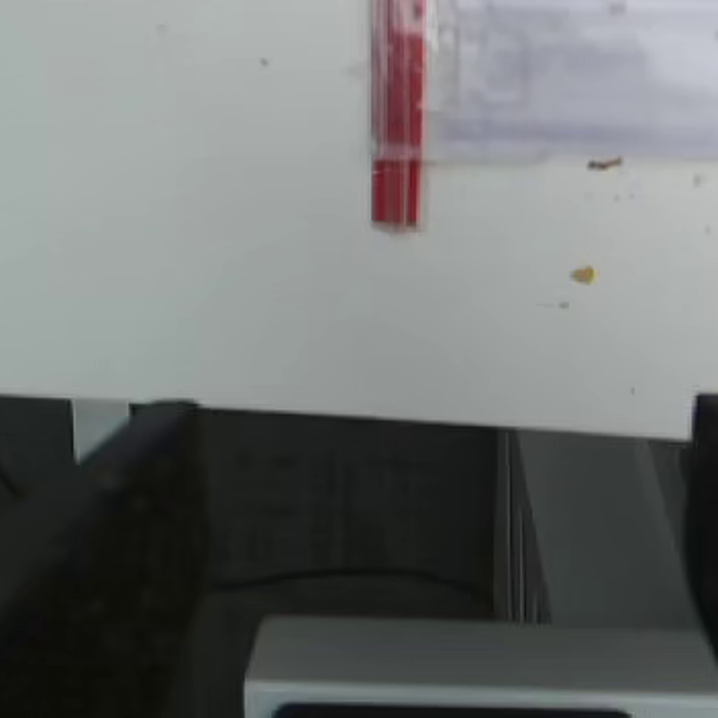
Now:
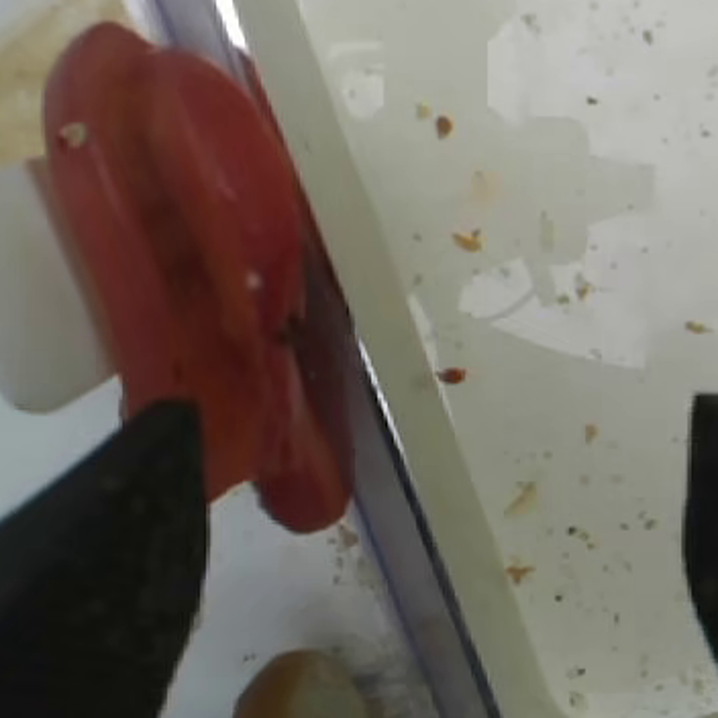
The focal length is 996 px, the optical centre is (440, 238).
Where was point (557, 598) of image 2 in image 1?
out of view
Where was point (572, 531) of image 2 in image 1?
out of view
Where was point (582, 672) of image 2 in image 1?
out of view
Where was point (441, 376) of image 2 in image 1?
out of view
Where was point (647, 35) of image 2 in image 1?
out of view
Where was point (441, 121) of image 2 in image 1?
out of view
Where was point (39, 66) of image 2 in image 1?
out of view
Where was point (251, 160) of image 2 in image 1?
out of view
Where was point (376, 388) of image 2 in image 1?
out of view
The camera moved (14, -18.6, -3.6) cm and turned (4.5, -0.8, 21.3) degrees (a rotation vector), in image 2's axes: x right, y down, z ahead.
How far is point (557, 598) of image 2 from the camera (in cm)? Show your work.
Same point in image 1: out of view, so can't triangulate
Estimated depth ~ 23.0 cm
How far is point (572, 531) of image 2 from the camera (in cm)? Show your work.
Same point in image 1: out of view, so can't triangulate
Estimated depth ~ 22.6 cm
